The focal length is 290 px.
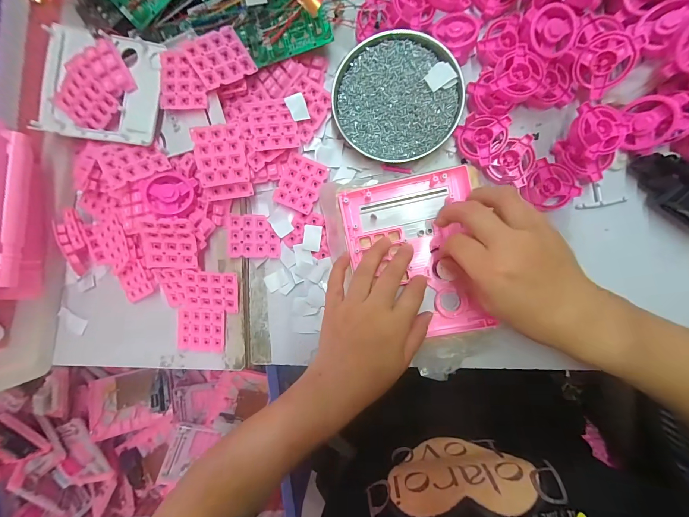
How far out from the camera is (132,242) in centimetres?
33.7

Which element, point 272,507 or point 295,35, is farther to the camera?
point 272,507

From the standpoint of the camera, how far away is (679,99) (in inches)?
10.48

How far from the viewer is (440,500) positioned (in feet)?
0.647

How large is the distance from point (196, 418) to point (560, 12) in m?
0.989

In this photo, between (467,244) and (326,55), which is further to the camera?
(326,55)

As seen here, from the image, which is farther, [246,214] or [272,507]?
[272,507]

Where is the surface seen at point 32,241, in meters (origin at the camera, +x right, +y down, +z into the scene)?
(-0.356, -0.019, 0.333)

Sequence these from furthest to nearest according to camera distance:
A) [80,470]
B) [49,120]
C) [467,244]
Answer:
[80,470]
[49,120]
[467,244]

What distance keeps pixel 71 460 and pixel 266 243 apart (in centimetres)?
82.7

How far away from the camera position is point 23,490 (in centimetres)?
67.7

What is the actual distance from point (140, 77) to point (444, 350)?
0.440m

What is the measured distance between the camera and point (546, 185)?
0.311 meters

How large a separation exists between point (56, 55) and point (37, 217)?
0.589 ft

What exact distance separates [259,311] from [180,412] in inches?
23.12

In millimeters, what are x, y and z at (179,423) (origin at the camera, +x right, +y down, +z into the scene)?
(-405, 404, 714)

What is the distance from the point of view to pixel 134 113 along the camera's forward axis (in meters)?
0.316

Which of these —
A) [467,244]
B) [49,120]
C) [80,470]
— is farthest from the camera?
[80,470]

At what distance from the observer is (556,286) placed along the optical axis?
8.09 inches

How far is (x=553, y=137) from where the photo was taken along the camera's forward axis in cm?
31.8

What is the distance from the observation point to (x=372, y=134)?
13.01 inches

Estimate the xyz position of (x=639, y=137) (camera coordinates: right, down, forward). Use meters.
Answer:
(0.295, -0.121, 0.292)

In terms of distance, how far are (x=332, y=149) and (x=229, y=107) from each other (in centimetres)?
12.5
